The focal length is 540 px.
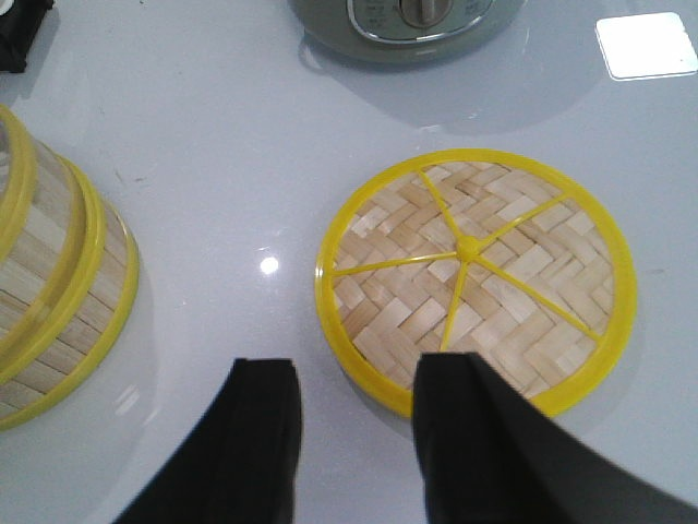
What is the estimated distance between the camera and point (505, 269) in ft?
1.174

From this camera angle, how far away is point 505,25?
20.82 inches

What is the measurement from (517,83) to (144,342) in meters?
0.387

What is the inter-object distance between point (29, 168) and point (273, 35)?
1.027 feet

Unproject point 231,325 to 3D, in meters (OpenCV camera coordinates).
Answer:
(-0.086, 0.058, 0.405)

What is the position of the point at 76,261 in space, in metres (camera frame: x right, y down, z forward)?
(-0.183, 0.008, 0.369)

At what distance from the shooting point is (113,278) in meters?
0.400

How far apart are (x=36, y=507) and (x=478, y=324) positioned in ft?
1.031

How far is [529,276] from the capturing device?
0.356 metres

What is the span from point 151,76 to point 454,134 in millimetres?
318

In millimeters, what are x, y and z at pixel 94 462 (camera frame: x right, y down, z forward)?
(-170, 144, 367)

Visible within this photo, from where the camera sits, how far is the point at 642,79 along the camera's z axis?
474 millimetres

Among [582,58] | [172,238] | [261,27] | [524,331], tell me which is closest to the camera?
[524,331]

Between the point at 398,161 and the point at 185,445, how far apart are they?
40.0 centimetres

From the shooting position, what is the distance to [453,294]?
0.353 meters

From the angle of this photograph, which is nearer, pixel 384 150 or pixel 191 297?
pixel 191 297

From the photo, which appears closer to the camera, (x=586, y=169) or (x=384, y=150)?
(x=586, y=169)

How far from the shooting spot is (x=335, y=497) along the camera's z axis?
0.338m

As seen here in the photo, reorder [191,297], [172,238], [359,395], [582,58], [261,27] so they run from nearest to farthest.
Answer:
1. [359,395]
2. [191,297]
3. [172,238]
4. [582,58]
5. [261,27]

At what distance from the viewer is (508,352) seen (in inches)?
13.28

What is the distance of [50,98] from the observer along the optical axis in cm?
56.1

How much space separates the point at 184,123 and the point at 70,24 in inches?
9.23

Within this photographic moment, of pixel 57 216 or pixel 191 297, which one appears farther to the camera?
pixel 191 297
